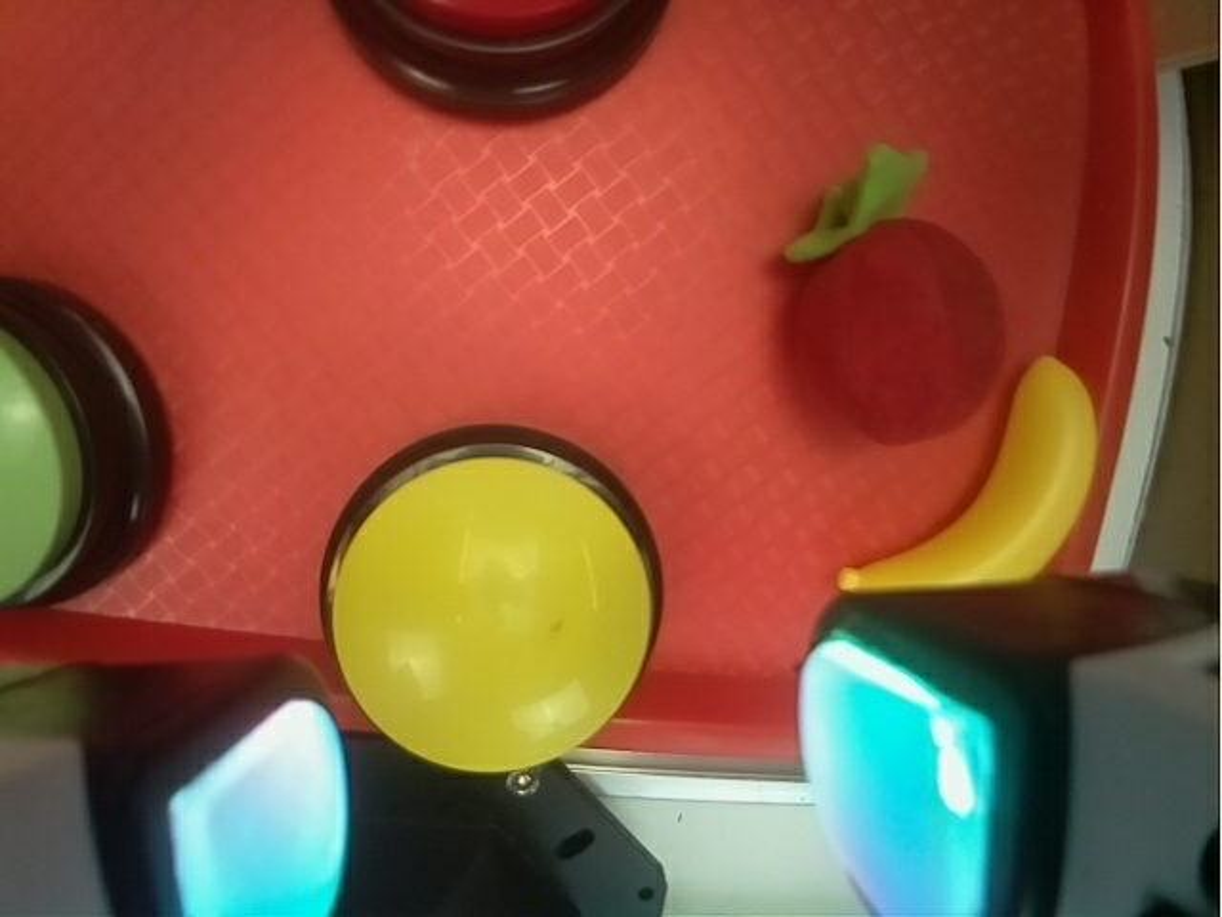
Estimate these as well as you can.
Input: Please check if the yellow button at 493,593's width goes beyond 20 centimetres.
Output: no
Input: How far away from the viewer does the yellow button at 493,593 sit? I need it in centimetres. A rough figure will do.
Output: 14
